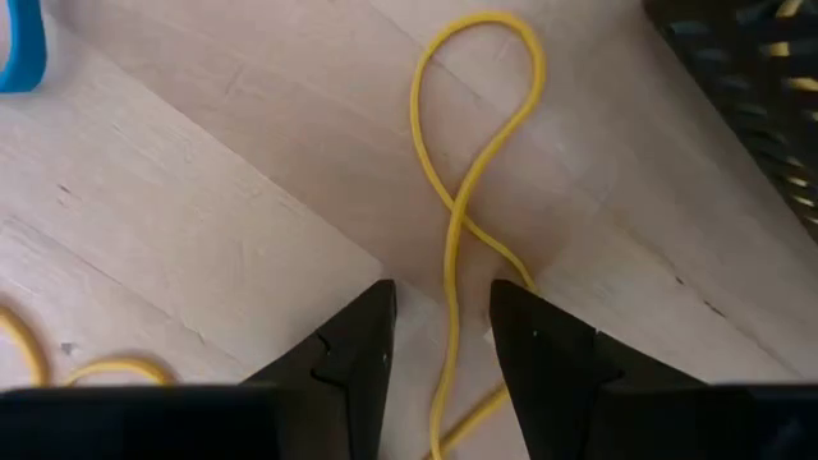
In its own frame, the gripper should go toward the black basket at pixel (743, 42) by 0.047 m to the right and 0.061 m up.
